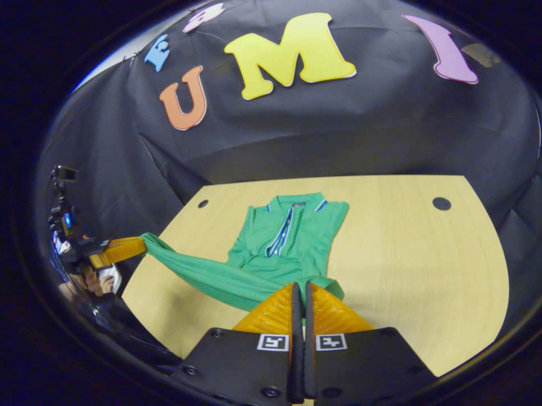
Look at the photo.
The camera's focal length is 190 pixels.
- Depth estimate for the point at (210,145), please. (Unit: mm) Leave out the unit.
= 671
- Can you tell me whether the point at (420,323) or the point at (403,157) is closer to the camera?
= point at (420,323)
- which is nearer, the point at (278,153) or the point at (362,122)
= point at (362,122)
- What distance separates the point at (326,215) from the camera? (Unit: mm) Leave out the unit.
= 431
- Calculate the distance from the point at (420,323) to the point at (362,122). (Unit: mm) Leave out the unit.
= 531
